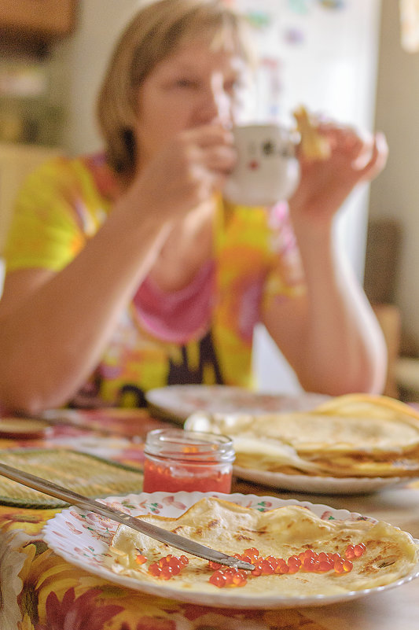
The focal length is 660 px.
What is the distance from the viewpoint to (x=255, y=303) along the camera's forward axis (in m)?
1.57

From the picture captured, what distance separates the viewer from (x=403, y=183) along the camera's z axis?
3473 mm

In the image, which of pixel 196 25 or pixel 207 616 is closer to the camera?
pixel 207 616

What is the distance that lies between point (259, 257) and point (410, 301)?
6.72 ft

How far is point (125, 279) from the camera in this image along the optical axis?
1.07 metres

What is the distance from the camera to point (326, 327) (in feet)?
4.44

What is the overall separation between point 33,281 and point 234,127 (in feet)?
1.51

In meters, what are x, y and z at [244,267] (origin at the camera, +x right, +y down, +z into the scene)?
(0.08, -0.11, 1.56)

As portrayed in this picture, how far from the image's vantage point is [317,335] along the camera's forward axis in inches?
54.0

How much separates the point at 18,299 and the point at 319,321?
60 cm

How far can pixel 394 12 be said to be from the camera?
3.54 meters

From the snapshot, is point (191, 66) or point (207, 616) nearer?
point (207, 616)

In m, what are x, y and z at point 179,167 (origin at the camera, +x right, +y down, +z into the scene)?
(-0.05, -0.23, 1.04)

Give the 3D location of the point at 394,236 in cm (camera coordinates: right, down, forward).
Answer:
(96, -41, 345)

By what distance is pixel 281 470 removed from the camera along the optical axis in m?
0.68

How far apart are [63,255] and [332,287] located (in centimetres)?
54

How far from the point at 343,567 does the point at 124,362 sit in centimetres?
98

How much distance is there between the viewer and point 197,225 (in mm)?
1549

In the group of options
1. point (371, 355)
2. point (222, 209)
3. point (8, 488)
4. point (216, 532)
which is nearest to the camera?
point (216, 532)

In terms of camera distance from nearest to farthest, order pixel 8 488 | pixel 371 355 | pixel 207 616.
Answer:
pixel 207 616 < pixel 8 488 < pixel 371 355

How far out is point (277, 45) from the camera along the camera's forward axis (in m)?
2.65

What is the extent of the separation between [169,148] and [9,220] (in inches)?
79.7
